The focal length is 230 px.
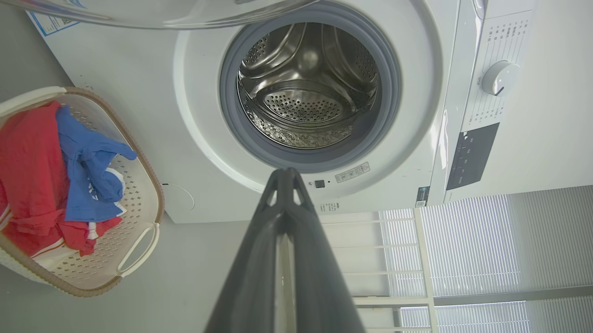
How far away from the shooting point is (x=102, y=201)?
418mm

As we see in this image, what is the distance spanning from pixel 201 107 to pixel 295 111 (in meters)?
0.461

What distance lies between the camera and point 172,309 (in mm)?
672

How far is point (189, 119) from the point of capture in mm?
475

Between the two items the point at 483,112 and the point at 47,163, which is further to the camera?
the point at 483,112

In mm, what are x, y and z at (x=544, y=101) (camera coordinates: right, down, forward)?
(497, -116, 423)

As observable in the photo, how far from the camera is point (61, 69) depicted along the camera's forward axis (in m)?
0.435

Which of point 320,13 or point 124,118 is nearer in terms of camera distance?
point 320,13

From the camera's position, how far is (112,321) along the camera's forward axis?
0.490 meters

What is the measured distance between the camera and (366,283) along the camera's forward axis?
1.893 m

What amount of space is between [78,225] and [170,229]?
0.367m

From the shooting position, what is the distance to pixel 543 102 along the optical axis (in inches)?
16.64

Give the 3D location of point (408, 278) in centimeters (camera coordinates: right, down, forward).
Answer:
(91.9, 95.1, 179.2)

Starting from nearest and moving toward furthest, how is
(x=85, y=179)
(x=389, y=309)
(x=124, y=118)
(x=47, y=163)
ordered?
(x=47, y=163) < (x=85, y=179) < (x=124, y=118) < (x=389, y=309)

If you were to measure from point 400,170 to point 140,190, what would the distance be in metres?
0.568

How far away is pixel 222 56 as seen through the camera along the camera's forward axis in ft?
1.337

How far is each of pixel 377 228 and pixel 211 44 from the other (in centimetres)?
191.6

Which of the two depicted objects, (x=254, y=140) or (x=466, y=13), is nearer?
(x=466, y=13)

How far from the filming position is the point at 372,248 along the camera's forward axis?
6.235 ft

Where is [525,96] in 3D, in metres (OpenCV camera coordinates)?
(0.447, -0.123, 0.417)

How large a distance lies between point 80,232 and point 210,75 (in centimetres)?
35.1

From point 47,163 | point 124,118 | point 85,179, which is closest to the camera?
point 47,163

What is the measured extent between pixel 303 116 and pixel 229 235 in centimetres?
64.7
